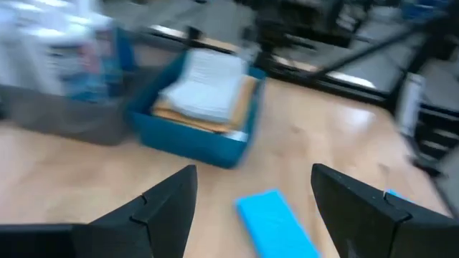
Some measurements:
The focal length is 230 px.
Horizontal alignment with the sponge requires moving which way, left or right?
1: right
2: left
-> 1
how far forward must the claw go to be level with the sponge
1: 8 centimetres
2: 14 centimetres
3: 4 centimetres
-> 2
What's the vertical misalignment between the gripper heading and the sponge, seen in the wrist cam?
1: down 15 centimetres
2: up 15 centimetres
-> 1
